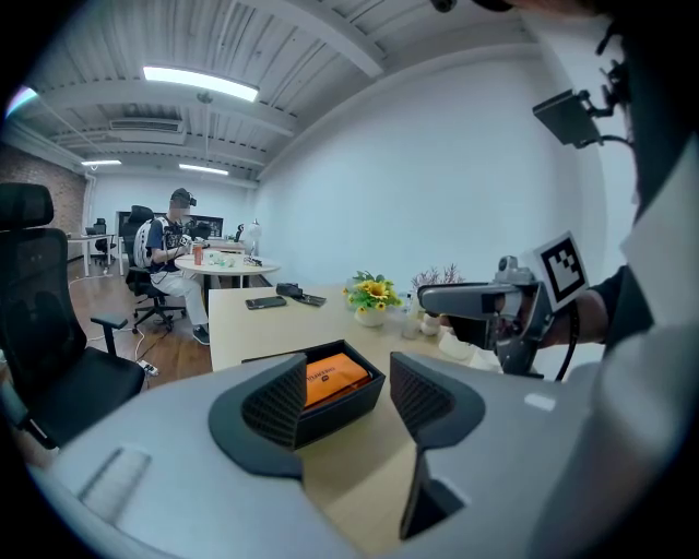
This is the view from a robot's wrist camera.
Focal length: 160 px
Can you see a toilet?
No.
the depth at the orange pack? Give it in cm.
Estimated at 24.1 cm.
